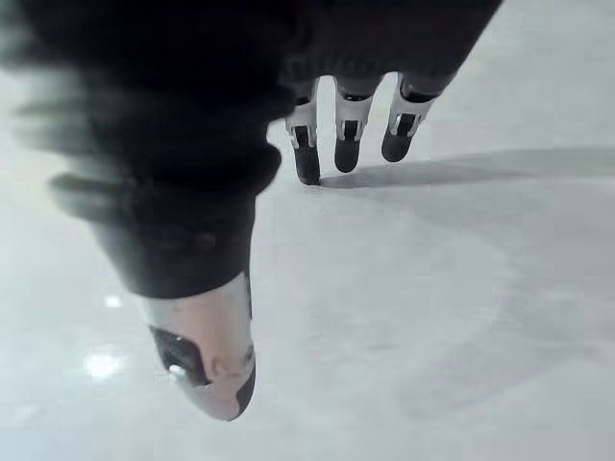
1. From this vantage point, how far off is the spot at pixel column 84, row 31?
3.3 cm
2. From this vantage point, how far off is the spot at pixel column 394, row 154?
18.8 cm
3. From this vantage point, how far off is the spot at pixel column 606, row 135?
22.3 cm
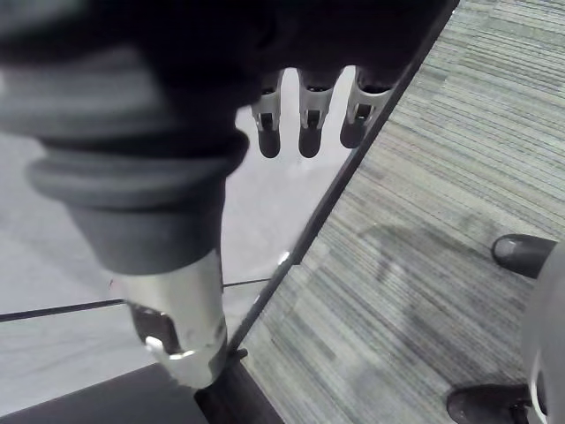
4. From this vantage point, how far off is the spot at pixel column 335, row 64?
6.7 cm
5. From this vantage point, how far off is the spot at pixel column 34, row 198?
23.6 cm
6. From this vantage point, how far off is the spot at pixel column 420, row 242?
57.6 cm
